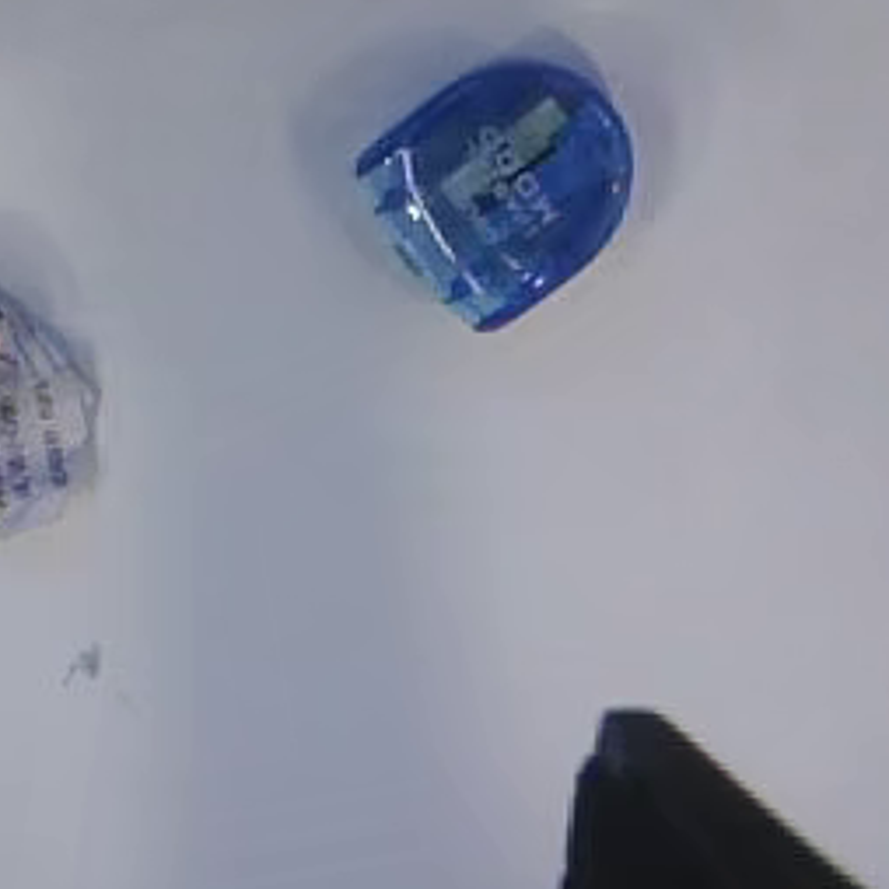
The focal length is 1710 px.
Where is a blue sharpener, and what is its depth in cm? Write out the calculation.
Location: (498, 190)
Endpoints: (406, 260), (612, 102)
Apparent size = √((612 - 406)² + (260 - 102)²) = 260 px
Physical size ≈ 3.9 cm
Distance = focal length × physical size / apparent size = 1710 × 3.9 / 260 = 25.6 cm
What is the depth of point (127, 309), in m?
0.30
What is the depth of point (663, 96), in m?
0.28
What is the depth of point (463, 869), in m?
0.31
